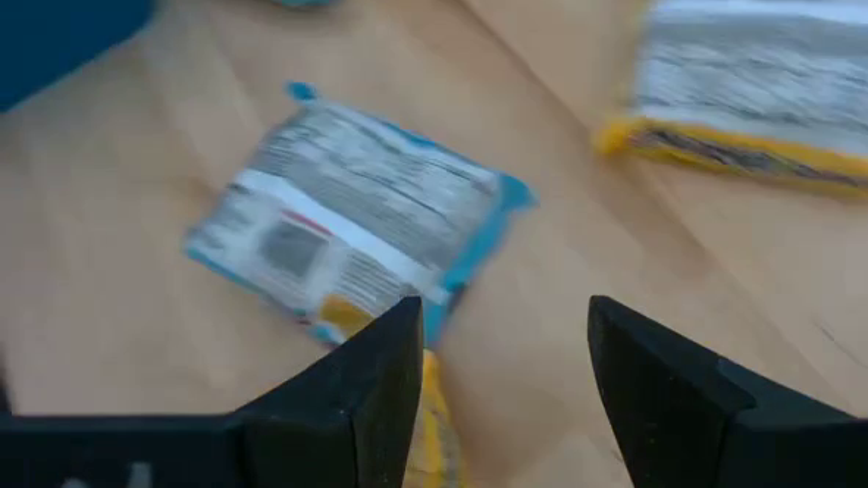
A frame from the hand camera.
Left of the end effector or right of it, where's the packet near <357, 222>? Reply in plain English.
For alignment with the packet near <357, 222>, the direction of travel is left.
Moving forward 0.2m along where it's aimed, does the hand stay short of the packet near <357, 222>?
Nope.
